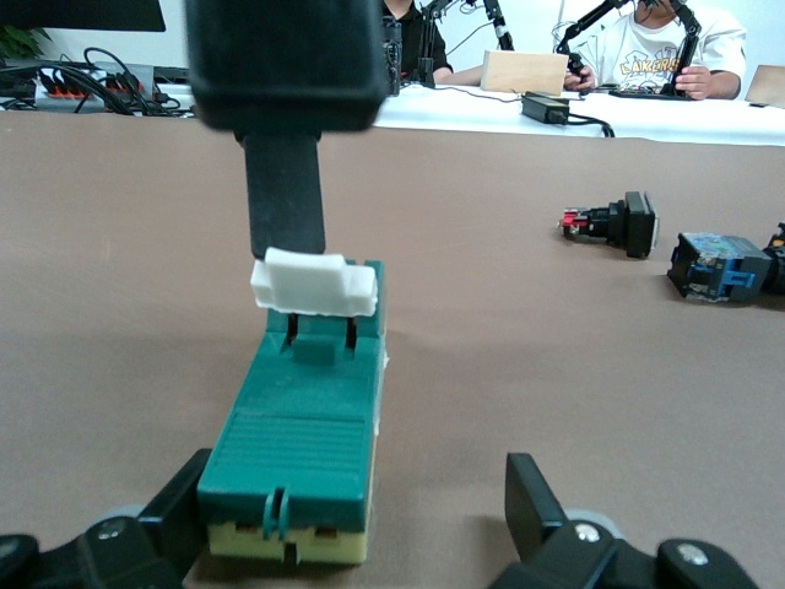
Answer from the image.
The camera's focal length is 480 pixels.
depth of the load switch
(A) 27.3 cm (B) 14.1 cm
(B) 14.1 cm
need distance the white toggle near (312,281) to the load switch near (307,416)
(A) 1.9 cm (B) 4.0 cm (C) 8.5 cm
(B) 4.0 cm
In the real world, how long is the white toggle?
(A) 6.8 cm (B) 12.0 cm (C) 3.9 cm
(C) 3.9 cm
